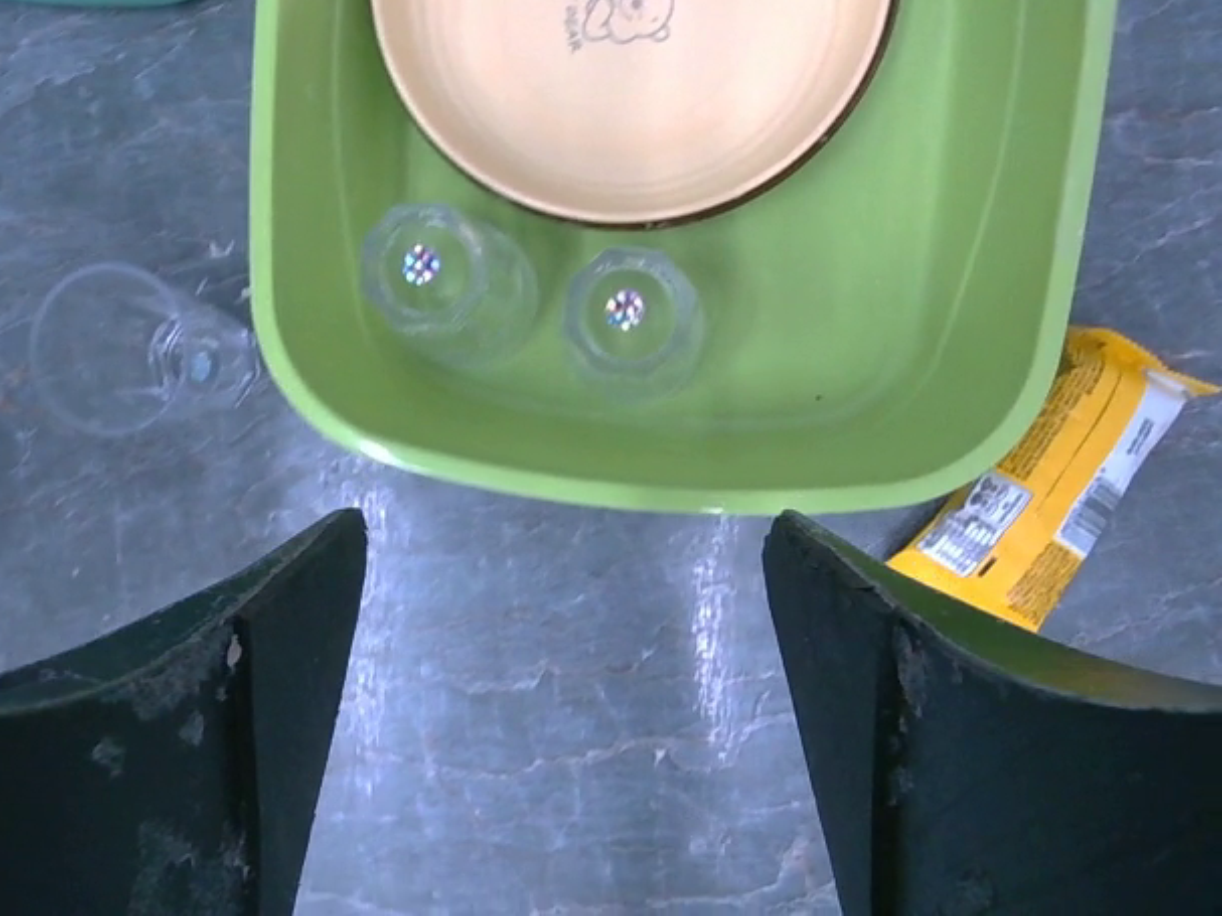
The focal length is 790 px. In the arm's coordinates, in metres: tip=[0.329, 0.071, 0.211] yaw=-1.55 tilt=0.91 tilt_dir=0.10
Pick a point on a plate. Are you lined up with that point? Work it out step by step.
Plate: at (639, 85)
Where the gripper would land if lowered straight down: (598, 494)
Offset right in the picture ≈ 0.015 m
Offset up in the picture ≈ 0.165 m
Picture right, in the arm's axes = (cos(yaw), sin(yaw)) = (cos(-1.55), sin(-1.55)) = (0.021, -1.000)
Picture up, in the arm's axes = (-sin(yaw), cos(yaw)) = (1.000, 0.021)
Move = offset right · picture right + offset up · picture up = 0.015 · (0.021, -1.000) + 0.165 · (1.000, 0.021) = (0.165, -0.012) m
New position = tip + move = (0.329, 0.071) + (0.165, -0.012) = (0.494, 0.059) m
Distance to move = √(0.165² + (-0.012)²) = 0.165 m
Lined up (within 0.02 m)? 0.165 ≥ 0.02, so no
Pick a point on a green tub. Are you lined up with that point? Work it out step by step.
Green tub: at (884, 292)
Where the gripper would land if lowered straight down: (598, 494)
Offset right in the picture ≈ 0.118 m
Offset up in the picture ≈ 0.081 m
Picture right, in the arm's axes = (cos(yaw), sin(yaw)) = (cos(-1.55), sin(-1.55)) = (0.021, -1.000)
Picture up, in the arm's axes = (-sin(yaw), cos(yaw)) = (1.000, 0.021)
Move = offset right · picture right + offset up · picture up = 0.118 · (0.021, -1.000) + 0.081 · (1.000, 0.021) = (0.083, -0.116) m
New position = tip + move = (0.329, 0.071) + (0.083, -0.116) = (0.412, -0.045) m
Distance to move = √(0.083² + (-0.116)²) = 0.143 m
Lined up (within 0.02 m)? 0.143 ≥ 0.02, so no
